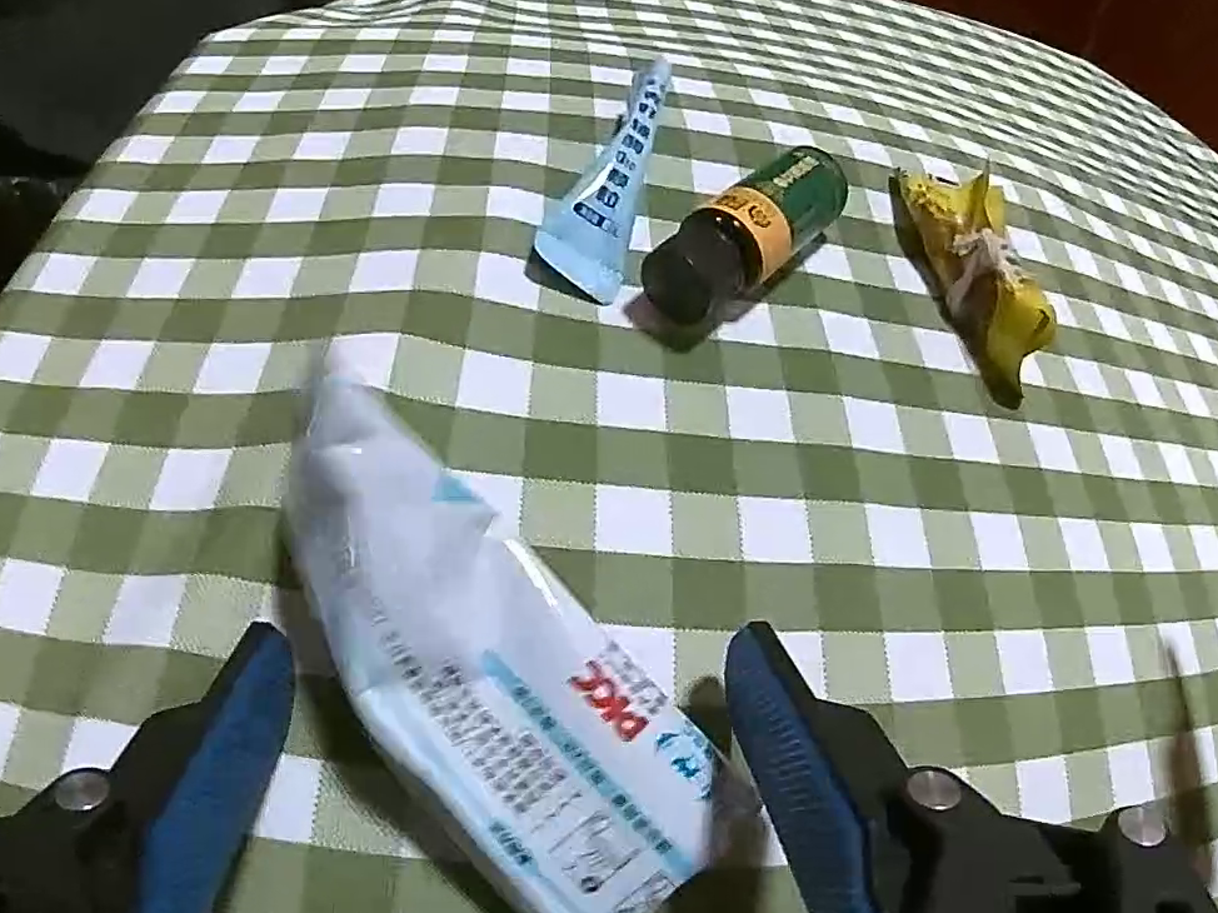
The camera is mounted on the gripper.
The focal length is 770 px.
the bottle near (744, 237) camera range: 6 inches
